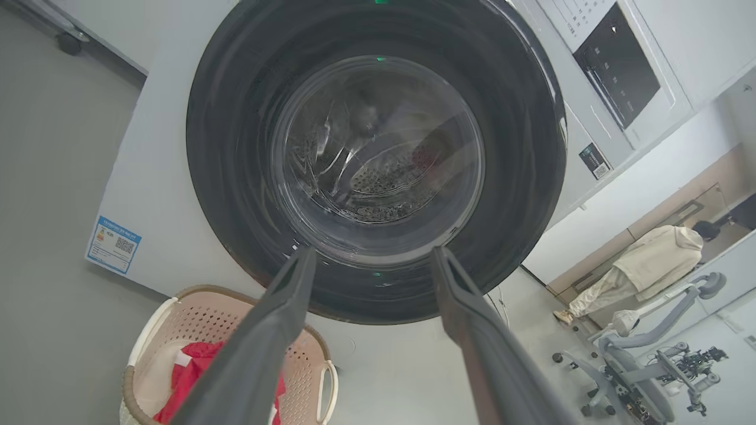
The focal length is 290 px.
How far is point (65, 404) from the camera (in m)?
0.334
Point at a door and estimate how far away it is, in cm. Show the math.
Pixel: (237, 147)
Edges: (188, 162), (564, 162)
Size in pixels = 564 - 188 = 376 px
Physical size ~ 44.3 cm
Depth = focal length * physical size / size in pixels = 290 * 44.3 / 376 = 34.2 cm
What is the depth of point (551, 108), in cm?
31.4
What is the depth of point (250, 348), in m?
0.067
